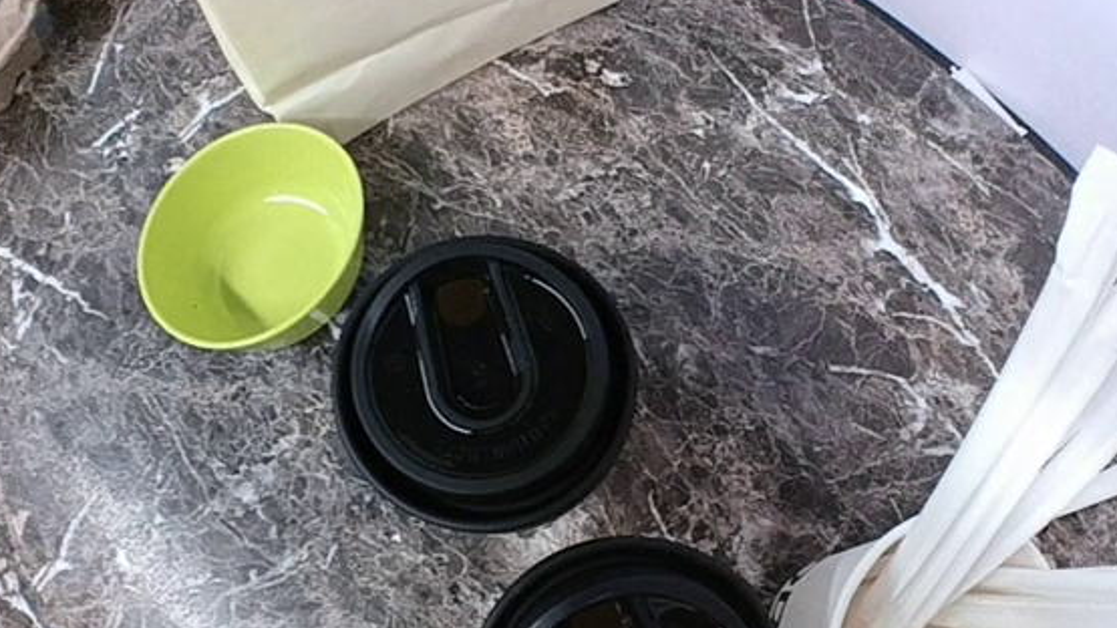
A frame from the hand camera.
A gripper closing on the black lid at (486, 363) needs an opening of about 8.6 cm.
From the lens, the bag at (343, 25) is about 26.6 cm away.
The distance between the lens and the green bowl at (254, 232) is 32.4 cm.
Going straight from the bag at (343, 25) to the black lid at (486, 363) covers 19.0 cm.
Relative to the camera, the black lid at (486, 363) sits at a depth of 18.8 cm.
